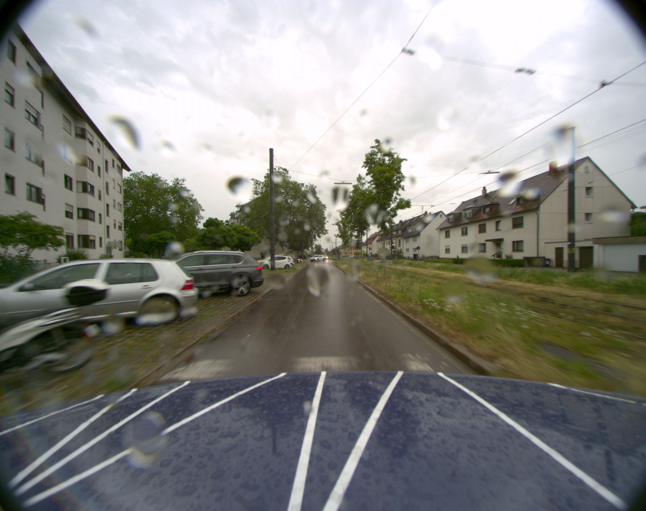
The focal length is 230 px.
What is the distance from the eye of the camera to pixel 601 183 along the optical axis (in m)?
24.0

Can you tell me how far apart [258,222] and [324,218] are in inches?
589

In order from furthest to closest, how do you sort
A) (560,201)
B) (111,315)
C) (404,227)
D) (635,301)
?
(404,227), (560,201), (635,301), (111,315)

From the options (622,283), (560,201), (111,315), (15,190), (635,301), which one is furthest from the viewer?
(560,201)

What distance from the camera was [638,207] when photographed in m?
24.0

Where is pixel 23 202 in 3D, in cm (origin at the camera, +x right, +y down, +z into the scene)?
(-1965, -365, 1484)

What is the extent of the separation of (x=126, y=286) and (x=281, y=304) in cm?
414

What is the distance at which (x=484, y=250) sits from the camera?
32.6 m

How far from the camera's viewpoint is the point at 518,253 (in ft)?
87.6

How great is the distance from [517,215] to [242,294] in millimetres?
32030

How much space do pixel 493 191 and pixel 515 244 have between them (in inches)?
515

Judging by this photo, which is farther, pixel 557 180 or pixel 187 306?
pixel 557 180

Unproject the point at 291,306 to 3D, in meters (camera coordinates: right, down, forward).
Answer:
(-1.07, 1.57, 7.43)

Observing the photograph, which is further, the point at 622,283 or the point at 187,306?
the point at 622,283

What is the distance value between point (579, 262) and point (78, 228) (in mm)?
49044

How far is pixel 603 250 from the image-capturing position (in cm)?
1781

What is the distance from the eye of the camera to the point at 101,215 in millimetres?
26818

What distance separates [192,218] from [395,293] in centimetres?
5441

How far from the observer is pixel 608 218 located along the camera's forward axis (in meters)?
24.1

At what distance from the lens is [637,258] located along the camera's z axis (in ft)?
48.8

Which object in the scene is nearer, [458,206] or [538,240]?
[538,240]

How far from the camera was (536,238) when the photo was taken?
24.6 meters

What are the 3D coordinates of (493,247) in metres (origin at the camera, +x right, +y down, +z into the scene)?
(22.78, -1.45, 30.60)
